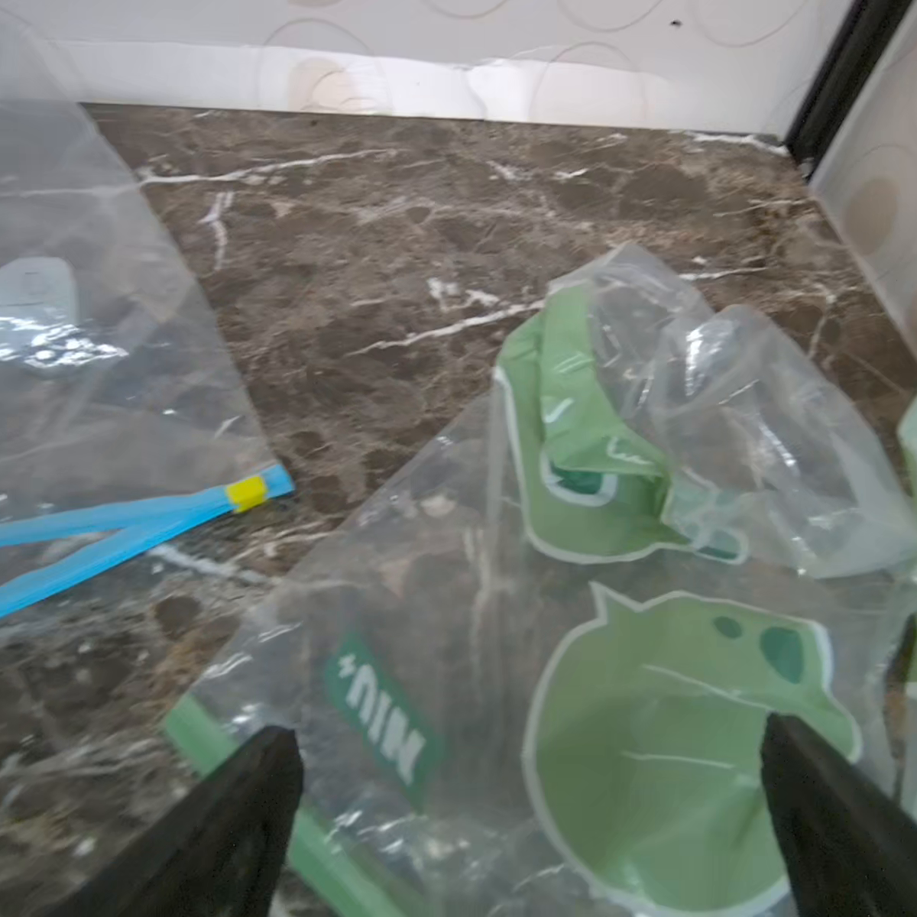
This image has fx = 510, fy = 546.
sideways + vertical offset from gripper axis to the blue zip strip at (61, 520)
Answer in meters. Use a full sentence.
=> The sideways and vertical offset from the gripper's axis to the blue zip strip at (61, 520) is 0.199 m to the left and 0.031 m down.
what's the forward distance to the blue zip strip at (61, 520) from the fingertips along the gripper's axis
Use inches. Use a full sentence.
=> The axial distance from the jaws to the blue zip strip at (61, 520) is 4.6 in.
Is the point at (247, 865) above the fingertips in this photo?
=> No.
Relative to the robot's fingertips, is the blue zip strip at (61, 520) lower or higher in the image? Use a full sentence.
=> The blue zip strip at (61, 520) is higher in the image.
